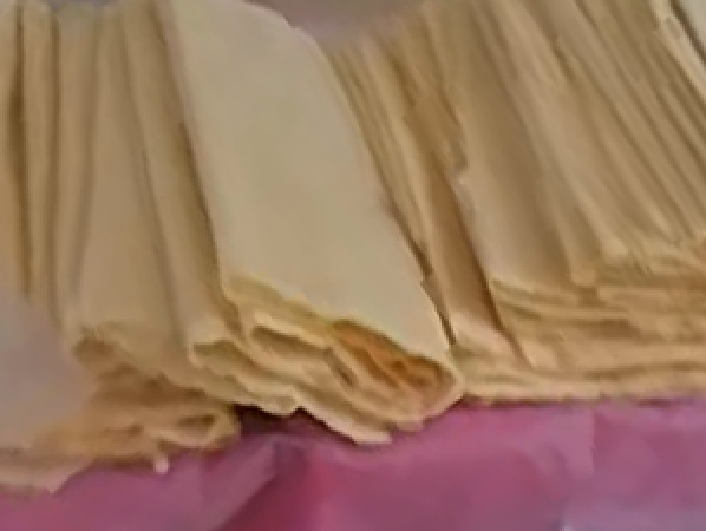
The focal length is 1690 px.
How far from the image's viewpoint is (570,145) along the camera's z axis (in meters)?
0.752

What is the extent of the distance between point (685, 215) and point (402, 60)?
207 millimetres

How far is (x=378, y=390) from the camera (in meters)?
0.645

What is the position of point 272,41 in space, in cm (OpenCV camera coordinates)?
(-4.0, -11.1, 83.1)

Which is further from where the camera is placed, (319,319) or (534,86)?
(534,86)

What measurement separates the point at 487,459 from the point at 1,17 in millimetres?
340

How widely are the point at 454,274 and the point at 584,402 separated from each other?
74mm

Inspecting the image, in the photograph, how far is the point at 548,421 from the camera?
26.44 inches

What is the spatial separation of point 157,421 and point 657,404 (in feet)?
0.663

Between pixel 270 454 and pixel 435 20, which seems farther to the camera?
pixel 435 20

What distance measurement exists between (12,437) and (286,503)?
109mm

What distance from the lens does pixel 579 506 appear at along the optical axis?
27.13 inches

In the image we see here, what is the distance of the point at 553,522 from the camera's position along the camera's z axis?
0.688 meters

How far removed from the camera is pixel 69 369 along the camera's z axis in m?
0.622

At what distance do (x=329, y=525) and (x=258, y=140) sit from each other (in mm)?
181

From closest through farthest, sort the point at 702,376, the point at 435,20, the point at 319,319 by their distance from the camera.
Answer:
the point at 319,319
the point at 702,376
the point at 435,20

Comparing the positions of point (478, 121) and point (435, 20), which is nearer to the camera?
point (478, 121)

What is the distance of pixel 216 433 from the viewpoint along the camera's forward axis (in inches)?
25.38

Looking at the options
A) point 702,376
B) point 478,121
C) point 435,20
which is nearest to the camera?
point 702,376

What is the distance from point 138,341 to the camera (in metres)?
0.632

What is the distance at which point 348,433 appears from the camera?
25.17 inches

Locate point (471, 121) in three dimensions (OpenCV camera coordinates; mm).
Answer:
(54, -66, 787)

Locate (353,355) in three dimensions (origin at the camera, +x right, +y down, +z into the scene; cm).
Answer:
(0.0, 3.4, 63.5)
